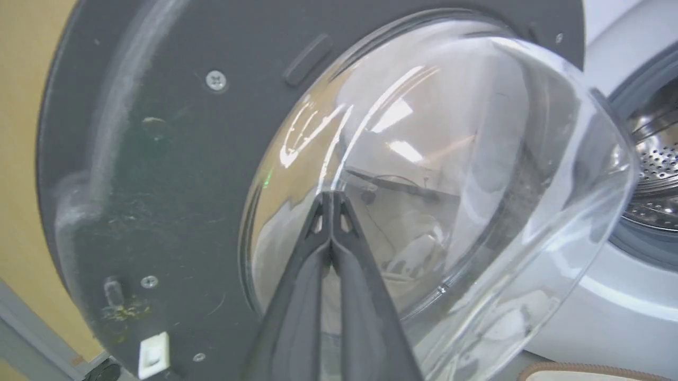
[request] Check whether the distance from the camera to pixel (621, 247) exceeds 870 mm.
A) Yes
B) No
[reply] B)
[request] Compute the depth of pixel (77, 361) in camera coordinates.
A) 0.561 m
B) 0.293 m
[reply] A)
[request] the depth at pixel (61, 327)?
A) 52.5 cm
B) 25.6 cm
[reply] A)
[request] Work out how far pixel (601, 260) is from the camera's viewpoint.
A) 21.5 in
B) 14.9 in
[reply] B)
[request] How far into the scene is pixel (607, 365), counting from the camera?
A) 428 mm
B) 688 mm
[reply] A)
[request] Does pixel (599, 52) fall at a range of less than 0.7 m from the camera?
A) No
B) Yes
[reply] B)
